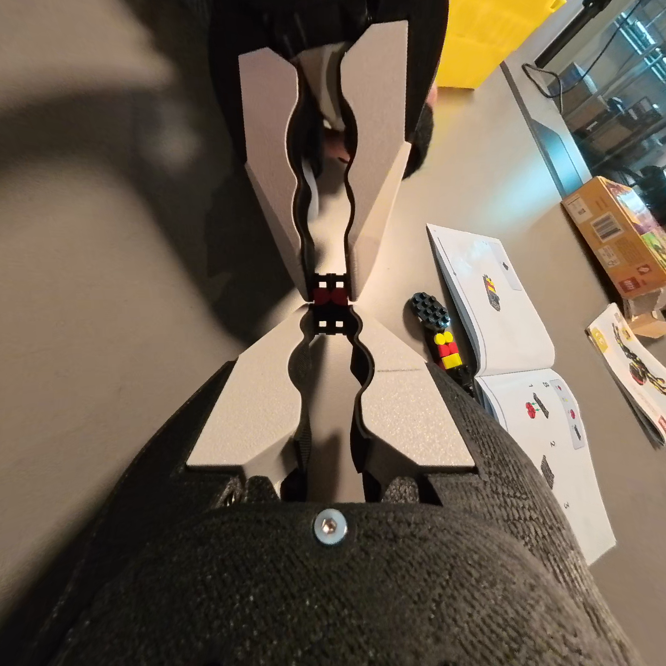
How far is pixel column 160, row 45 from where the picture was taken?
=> 17.5 centimeters
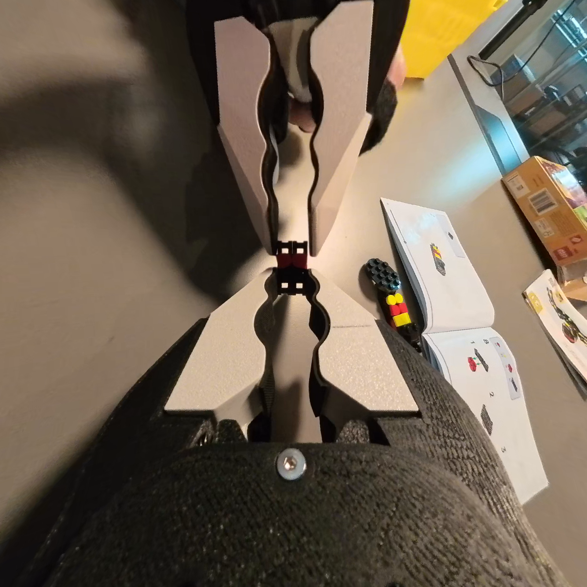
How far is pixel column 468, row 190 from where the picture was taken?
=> 32.9 centimeters
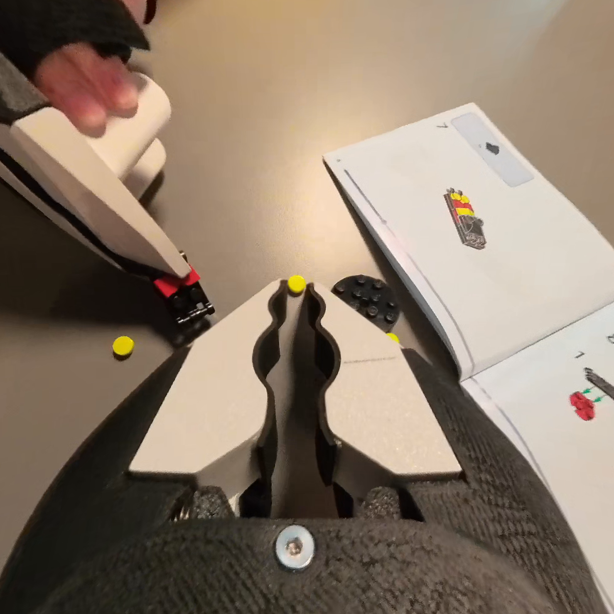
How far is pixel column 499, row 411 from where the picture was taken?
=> 14.0 centimeters
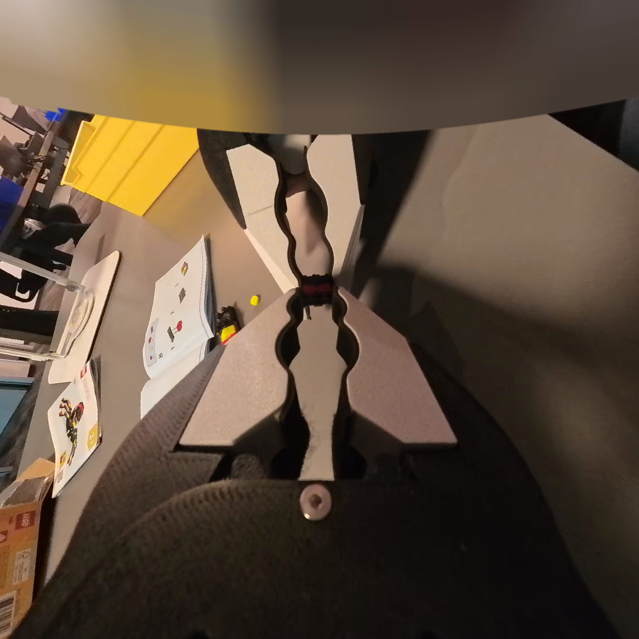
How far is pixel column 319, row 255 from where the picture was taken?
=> 20.6 centimeters
